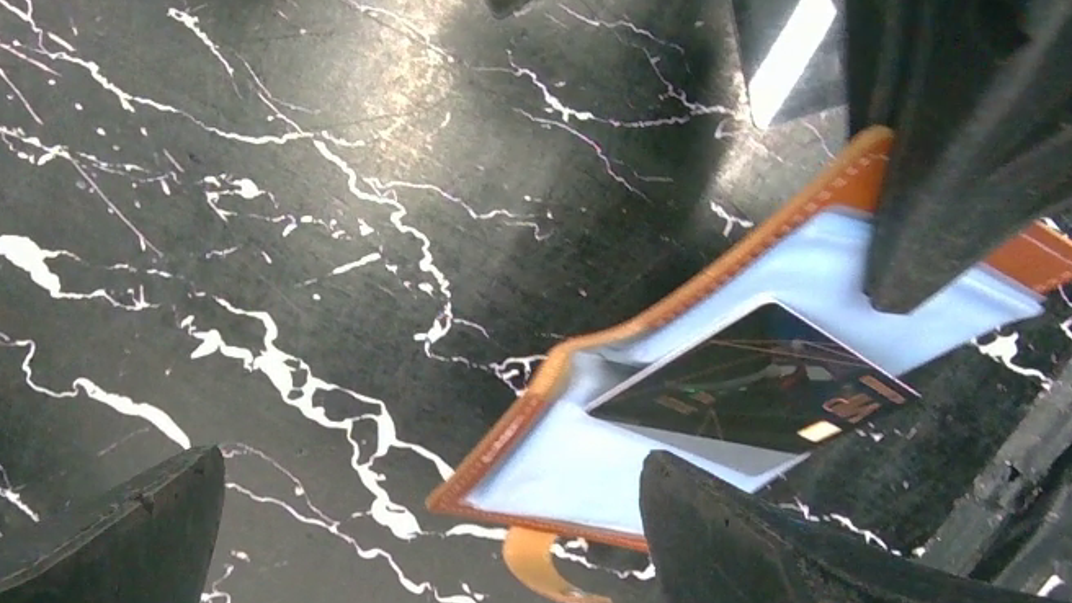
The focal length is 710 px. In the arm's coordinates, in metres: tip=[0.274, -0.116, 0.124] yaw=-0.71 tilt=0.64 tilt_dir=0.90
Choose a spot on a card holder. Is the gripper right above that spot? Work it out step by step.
Card holder: at (544, 481)
Spot straight below the gripper: (440, 360)
Offset right in the image: about 0.032 m
Offset up in the image: about -0.025 m
Image right, in the arm's axes = (cos(yaw), sin(yaw)) = (cos(-0.71), sin(-0.71)) = (0.758, -0.652)
Image up, in the arm's axes = (-sin(yaw), cos(yaw)) = (0.652, 0.758)
Move = offset right * image right + offset up * image up = 0.032 * (0.758, -0.652) + (-0.025) * (0.652, 0.758) = (0.008, -0.040) m
Goal = tip + move = (0.274, -0.116) + (0.008, -0.040) = (0.282, -0.156) m
Distance to move = sqrt(0.008^2 + (-0.040)^2) = 0.041 m
Lined up (within 0.02 m)? 0.041 >= 0.02, so no
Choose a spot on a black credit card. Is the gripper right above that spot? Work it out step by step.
Black credit card: at (770, 388)
Spot straight below the gripper: (440, 360)
Offset right in the image: about 0.086 m
Offset up in the image: about 0.009 m, ignoring height (the point only appears below the landing spot because of the viewpoint)
Image right, in the arm's axes = (cos(yaw), sin(yaw)) = (cos(-0.71), sin(-0.71)) = (0.758, -0.652)
Image up, in the arm's axes = (-sin(yaw), cos(yaw)) = (0.652, 0.758)
Move = offset right * image right + offset up * image up = 0.086 * (0.758, -0.652) + 0.009 * (0.652, 0.758) = (0.071, -0.049) m
Goal = tip + move = (0.274, -0.116) + (0.071, -0.049) = (0.345, -0.165) m
Distance to move = sqrt(0.071^2 + (-0.049)^2) = 0.086 m
Lined up (within 0.02 m)? 0.086 >= 0.02, so no
